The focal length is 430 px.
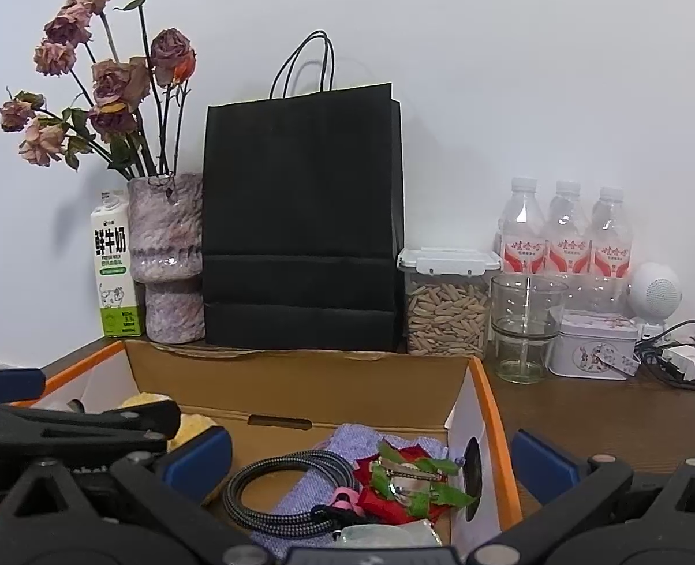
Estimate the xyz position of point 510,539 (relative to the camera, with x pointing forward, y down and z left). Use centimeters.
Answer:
(5.5, 4.0, -2.5)

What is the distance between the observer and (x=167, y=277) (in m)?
0.558

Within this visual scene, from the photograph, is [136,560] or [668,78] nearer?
[136,560]

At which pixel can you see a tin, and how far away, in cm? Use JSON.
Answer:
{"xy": [595, 345], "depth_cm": 42.9}

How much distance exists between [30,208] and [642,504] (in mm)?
1077

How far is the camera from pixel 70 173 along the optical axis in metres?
0.723

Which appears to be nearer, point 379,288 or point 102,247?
point 379,288

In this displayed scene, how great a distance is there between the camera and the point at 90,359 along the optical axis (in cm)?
33.1

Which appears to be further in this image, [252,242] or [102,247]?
[102,247]

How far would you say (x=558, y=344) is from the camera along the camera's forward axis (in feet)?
1.461

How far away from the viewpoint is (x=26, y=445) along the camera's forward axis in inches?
3.64

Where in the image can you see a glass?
(526, 328)

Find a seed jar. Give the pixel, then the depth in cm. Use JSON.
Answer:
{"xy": [448, 305], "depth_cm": 48.9}

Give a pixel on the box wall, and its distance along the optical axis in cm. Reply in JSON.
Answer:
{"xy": [494, 432], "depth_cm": 21.3}

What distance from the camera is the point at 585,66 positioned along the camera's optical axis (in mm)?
486

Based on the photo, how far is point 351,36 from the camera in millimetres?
558

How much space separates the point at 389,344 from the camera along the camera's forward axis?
0.503 m

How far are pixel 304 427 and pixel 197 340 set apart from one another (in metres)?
0.307

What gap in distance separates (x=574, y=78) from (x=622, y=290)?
0.304m

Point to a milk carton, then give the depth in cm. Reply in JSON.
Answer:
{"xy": [113, 276], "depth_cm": 61.2}

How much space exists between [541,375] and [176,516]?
455mm

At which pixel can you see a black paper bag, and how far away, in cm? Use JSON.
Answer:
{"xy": [303, 224], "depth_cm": 51.0}

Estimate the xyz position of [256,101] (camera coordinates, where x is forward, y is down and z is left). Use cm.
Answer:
(50.9, -23.3, 11.7)
